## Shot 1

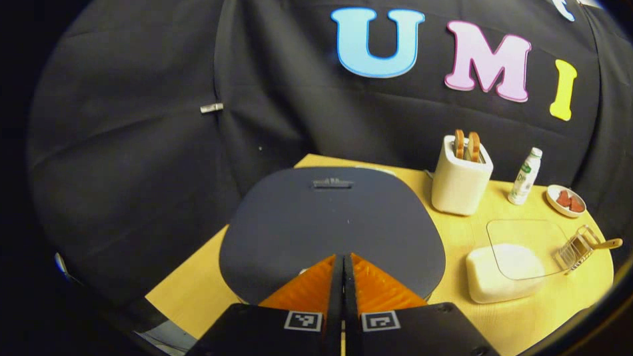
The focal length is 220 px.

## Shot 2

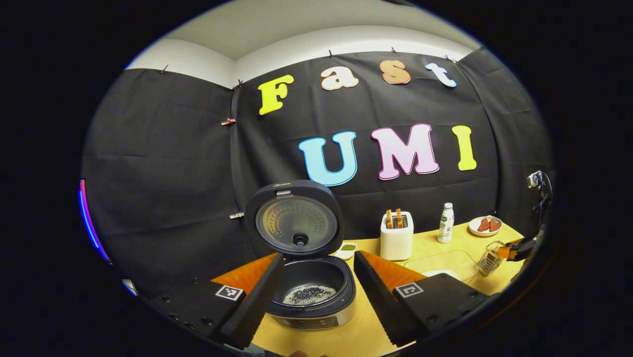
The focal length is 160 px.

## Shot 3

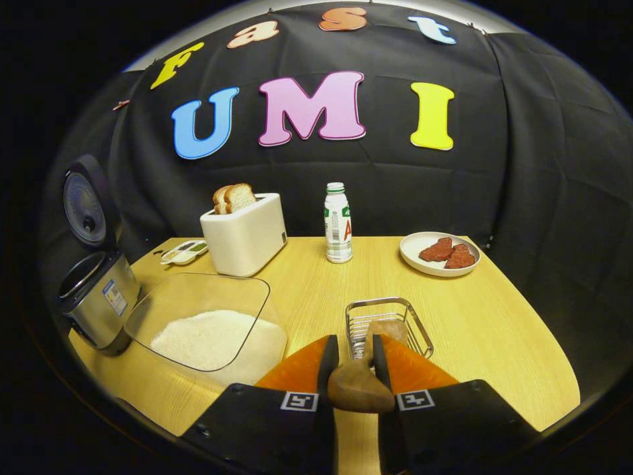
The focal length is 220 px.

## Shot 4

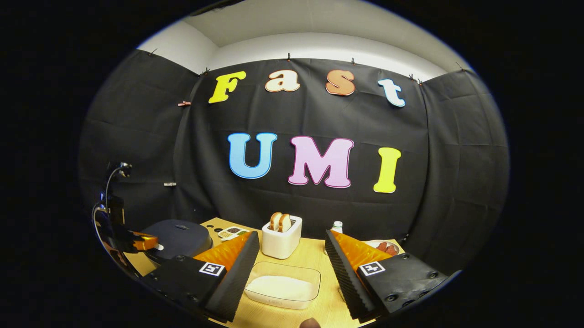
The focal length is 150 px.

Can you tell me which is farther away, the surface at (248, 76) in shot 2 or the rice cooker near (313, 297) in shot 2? surface at (248, 76) in shot 2
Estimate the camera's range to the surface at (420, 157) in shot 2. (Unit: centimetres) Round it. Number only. 72
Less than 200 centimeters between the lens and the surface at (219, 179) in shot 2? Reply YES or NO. YES
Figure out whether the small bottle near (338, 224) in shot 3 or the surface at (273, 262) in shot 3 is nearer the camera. small bottle near (338, 224) in shot 3
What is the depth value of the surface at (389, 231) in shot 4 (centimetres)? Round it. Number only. 74
